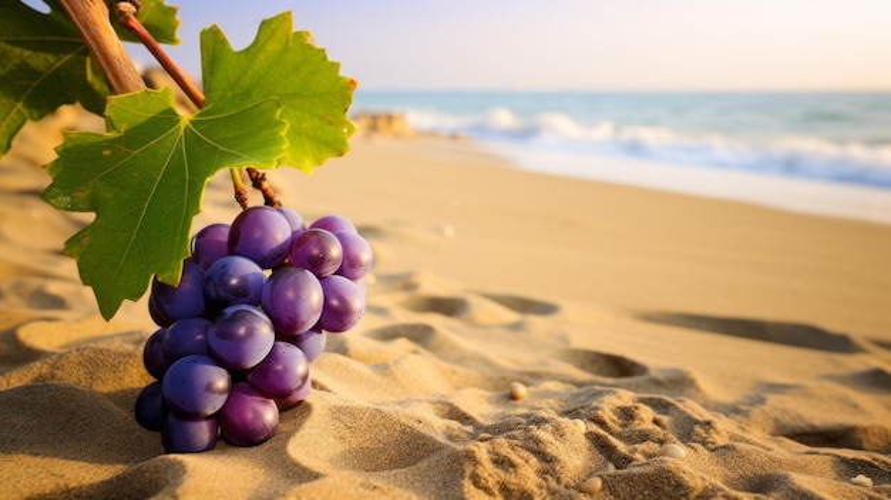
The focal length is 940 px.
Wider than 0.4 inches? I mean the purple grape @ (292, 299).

Yes.

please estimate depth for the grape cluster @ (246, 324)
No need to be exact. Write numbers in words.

Twelve inches.

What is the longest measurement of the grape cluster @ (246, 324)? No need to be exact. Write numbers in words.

Four inches.

